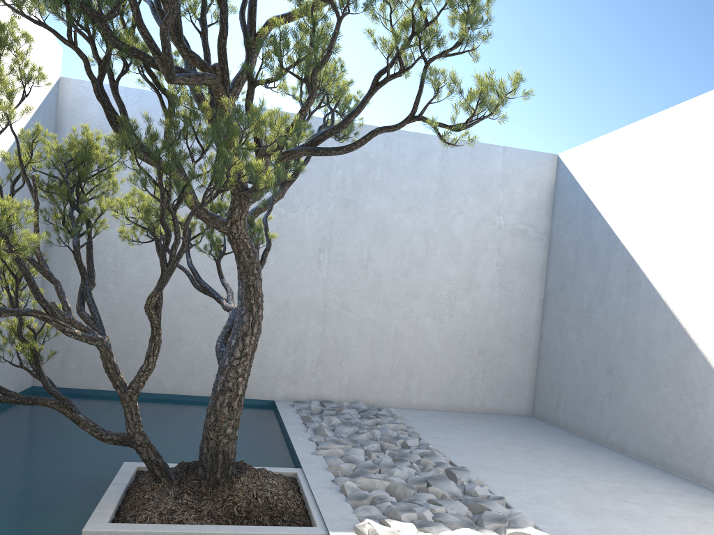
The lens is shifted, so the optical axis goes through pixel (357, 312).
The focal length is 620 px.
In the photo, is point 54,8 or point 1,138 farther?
point 1,138

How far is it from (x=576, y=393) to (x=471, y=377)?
1.06 meters

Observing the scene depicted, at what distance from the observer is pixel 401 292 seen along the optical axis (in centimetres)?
615

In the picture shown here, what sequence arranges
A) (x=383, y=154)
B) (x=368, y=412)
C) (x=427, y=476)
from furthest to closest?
(x=383, y=154) → (x=368, y=412) → (x=427, y=476)

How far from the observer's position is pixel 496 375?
6.38 meters

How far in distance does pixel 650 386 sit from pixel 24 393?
16.8 ft

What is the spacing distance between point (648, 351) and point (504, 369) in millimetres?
1781

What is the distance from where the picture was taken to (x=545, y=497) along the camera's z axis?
3530 millimetres

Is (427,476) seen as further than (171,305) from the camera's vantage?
No

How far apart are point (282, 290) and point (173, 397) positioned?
55.8 inches

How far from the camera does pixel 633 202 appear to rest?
5.15 metres

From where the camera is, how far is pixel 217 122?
217 cm

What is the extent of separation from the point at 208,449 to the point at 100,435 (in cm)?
53

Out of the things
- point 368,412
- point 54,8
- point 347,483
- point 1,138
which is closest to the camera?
point 54,8

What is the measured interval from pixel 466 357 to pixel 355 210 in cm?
188

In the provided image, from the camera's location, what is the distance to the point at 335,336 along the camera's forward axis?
237 inches

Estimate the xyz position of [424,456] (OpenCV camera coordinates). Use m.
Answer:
(0.45, 0.96, 4.10)

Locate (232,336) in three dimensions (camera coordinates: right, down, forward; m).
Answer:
(-0.59, 0.12, 2.93)

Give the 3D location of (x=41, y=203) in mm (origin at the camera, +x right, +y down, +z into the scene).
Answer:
(-2689, -925, 5257)

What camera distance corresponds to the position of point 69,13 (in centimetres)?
214

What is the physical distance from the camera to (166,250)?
2.53m

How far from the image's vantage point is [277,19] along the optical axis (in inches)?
87.7

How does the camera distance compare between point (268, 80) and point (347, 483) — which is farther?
point (347, 483)
